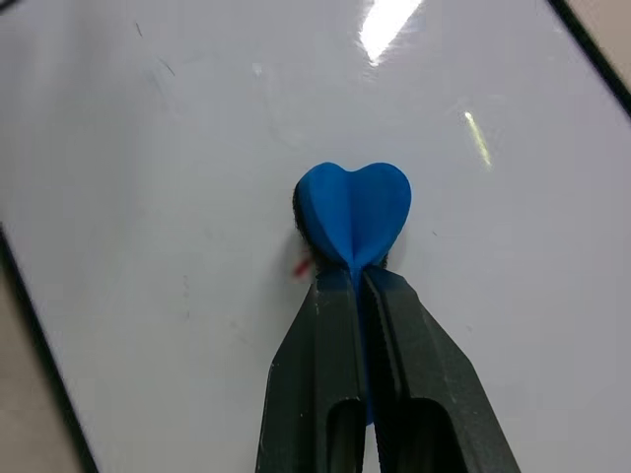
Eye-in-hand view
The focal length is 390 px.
<question>I'm wondering how far the spot at pixel <451, 107> is from the spot at pixel <533, 23>. I need it in millimetres.</question>
<answer>42</answer>
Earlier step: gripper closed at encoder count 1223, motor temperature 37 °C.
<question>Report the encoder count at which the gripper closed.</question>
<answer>1223 counts</answer>
<question>How far are the spot at pixel <138, 288> and the spot at pixel <315, 314> from each other in millimetres?</question>
<answer>85</answer>
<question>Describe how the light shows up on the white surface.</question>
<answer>Bright glare reflects off the glossy surface near the top of the photo.</answer>
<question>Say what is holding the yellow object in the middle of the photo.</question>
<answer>It's blue, not yellow; dark gripper jaws hold it.</answer>
<question>Does the spot at pixel <533, 23> appear deeper in the image than the spot at pixel <449, 358>?</question>
<answer>Yes.</answer>
<question>Estimate how far the spot at pixel <318, 34> lies from the small red fleck at <301, 266> in the physical scene. I need it in millimetres.</question>
<answer>82</answer>
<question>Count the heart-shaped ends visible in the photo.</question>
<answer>There is one heart-shaped end.</answer>
